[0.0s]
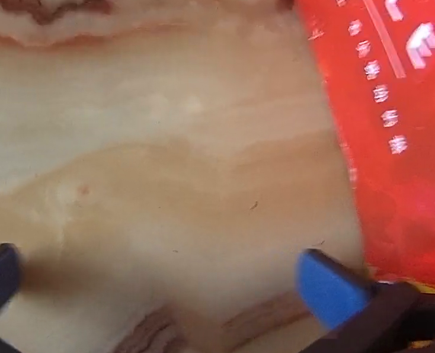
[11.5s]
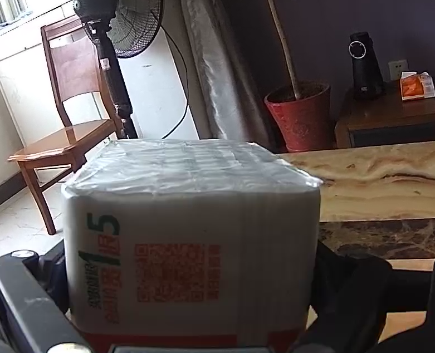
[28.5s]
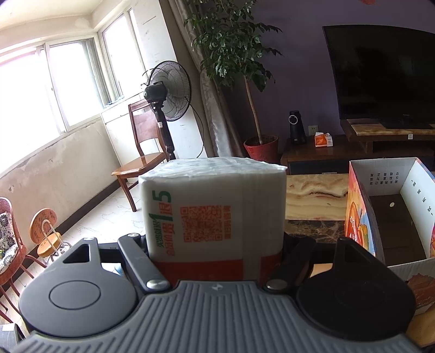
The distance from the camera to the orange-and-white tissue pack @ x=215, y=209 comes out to 8.5 centimetres.
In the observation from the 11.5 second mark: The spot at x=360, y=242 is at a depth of 65.7 centimetres.
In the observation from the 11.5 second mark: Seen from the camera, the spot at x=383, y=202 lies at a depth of 73.0 centimetres.
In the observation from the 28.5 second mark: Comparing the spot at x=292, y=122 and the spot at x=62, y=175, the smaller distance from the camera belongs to the spot at x=292, y=122.
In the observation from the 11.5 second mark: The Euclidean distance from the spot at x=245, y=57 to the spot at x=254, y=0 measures 26.6 centimetres.
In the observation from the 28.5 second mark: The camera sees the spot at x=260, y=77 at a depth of 111.4 centimetres.
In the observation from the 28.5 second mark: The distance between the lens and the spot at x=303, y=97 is 144.6 centimetres.
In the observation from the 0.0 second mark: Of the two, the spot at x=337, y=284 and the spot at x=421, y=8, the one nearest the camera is the spot at x=337, y=284.
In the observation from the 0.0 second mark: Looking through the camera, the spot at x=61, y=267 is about 15.9 centimetres away.
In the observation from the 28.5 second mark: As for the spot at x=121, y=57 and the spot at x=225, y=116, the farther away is the spot at x=121, y=57.
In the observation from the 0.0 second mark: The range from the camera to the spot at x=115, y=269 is 16.3 centimetres.
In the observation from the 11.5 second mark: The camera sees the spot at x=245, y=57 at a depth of 167.4 centimetres.
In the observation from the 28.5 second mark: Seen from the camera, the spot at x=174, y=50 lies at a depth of 125.3 centimetres.
